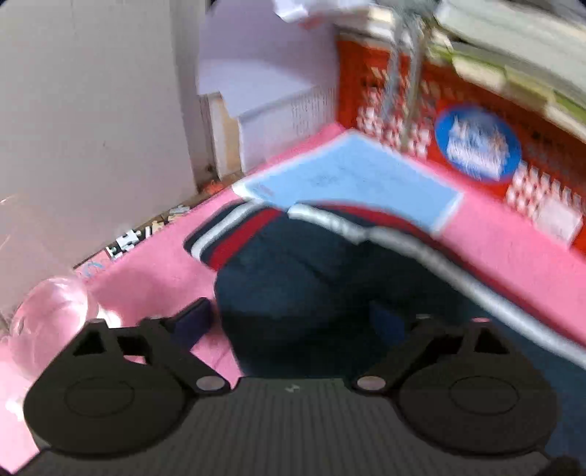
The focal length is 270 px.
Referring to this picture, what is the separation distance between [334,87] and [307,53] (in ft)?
0.226

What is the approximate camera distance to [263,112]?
256 millimetres

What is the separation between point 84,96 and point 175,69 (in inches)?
2.98

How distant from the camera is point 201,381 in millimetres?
61

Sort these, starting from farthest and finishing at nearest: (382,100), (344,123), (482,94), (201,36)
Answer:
(344,123) > (382,100) > (482,94) > (201,36)

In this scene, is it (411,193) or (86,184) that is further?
(411,193)

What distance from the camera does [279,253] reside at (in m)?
0.197

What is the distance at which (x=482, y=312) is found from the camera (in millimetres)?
164

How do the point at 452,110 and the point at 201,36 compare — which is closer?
the point at 201,36

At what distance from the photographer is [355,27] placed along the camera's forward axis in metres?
0.239

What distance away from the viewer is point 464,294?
175 millimetres

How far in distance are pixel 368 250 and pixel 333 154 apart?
0.159m

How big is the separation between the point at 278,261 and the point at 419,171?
0.711ft

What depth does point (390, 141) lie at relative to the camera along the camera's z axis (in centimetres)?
31.2

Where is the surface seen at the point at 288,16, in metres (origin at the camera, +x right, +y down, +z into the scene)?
(-0.003, -0.150, 0.143)

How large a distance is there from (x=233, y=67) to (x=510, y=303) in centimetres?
31.2

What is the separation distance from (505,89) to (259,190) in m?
0.250

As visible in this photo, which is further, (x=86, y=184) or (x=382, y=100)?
(x=382, y=100)

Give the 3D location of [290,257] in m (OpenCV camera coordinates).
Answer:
(-0.001, 0.015, 0.194)

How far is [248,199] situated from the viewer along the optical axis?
25.3cm

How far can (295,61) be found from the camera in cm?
24.5

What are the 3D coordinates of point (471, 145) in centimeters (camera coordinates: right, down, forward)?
(19.5, -9.9, 24.2)

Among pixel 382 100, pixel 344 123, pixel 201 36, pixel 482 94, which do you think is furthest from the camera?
pixel 344 123
